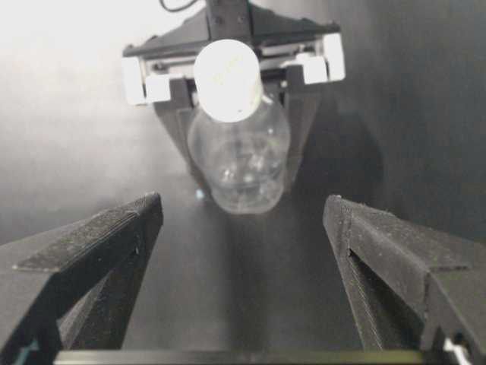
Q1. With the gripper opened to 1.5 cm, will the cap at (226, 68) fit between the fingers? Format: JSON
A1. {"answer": false}

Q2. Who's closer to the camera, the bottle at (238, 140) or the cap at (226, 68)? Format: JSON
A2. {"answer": "cap"}

